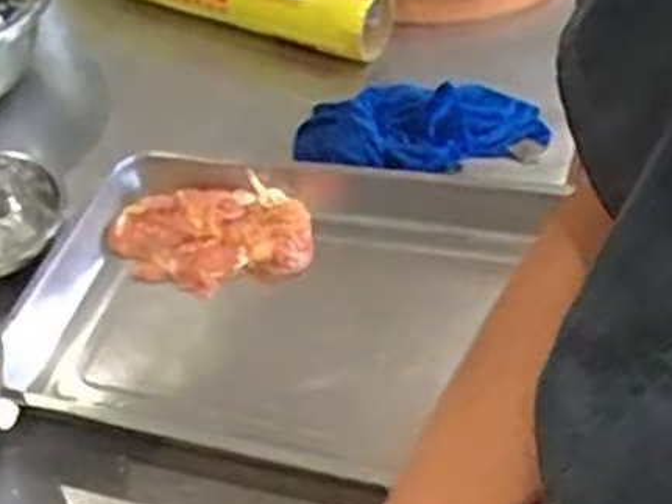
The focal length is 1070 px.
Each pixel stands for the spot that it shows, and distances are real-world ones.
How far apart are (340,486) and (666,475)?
1.792ft

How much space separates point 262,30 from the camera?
1275mm

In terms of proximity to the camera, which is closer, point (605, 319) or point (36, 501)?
point (605, 319)

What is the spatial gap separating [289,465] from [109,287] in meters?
0.28

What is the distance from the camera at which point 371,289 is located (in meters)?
0.96

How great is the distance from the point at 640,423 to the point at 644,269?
43mm

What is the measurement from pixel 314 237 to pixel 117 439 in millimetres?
268

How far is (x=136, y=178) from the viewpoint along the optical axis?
1069 mm

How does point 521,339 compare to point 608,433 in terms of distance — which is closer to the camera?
point 608,433

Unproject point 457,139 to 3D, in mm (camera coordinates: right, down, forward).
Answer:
(122, -113, 1121)

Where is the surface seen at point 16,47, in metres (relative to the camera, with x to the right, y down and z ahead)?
(-0.357, -0.228, 1.183)

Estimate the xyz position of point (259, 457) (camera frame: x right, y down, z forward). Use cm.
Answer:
(-6.1, 16.5, 85.4)

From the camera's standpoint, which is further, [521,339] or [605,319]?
[521,339]

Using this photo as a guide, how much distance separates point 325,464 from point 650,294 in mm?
563

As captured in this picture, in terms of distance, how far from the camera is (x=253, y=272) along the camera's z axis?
39.60 inches

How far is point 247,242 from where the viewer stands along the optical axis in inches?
40.05

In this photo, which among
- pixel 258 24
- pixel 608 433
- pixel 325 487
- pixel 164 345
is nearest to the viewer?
pixel 608 433

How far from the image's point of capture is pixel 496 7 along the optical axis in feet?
4.37

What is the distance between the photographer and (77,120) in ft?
4.54

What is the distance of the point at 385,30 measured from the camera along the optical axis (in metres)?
1.28

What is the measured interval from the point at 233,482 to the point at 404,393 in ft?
0.51

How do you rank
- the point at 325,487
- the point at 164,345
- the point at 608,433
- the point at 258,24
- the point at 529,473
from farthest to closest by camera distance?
the point at 258,24
the point at 164,345
the point at 325,487
the point at 529,473
the point at 608,433

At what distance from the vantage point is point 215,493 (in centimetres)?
82.6
